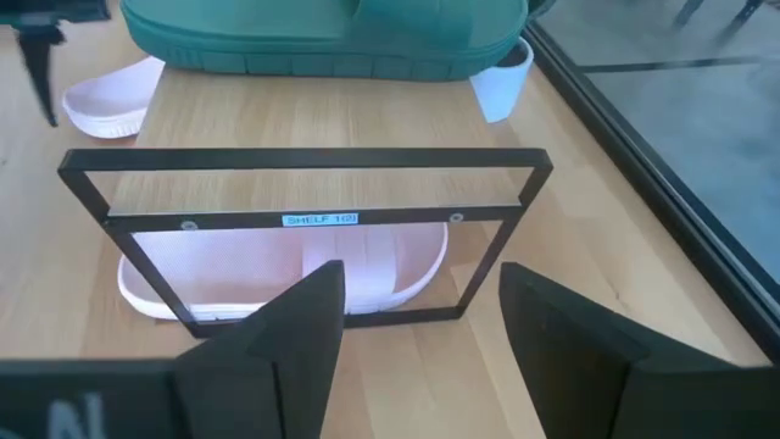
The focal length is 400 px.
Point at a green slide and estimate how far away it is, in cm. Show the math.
Position in the image: (418, 40)
Edge pixels: (134, 40), (516, 40)
Size in the image = 516 - 134 = 382 px
True size ≈ 23.8 cm
Depth = focal length * true size / size in the image = 400 * 23.8 / 382 = 24.9 cm
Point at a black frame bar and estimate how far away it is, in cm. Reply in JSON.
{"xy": [232, 159], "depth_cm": 15.5}
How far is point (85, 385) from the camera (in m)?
0.035
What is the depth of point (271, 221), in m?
0.189
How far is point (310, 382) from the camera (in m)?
0.076
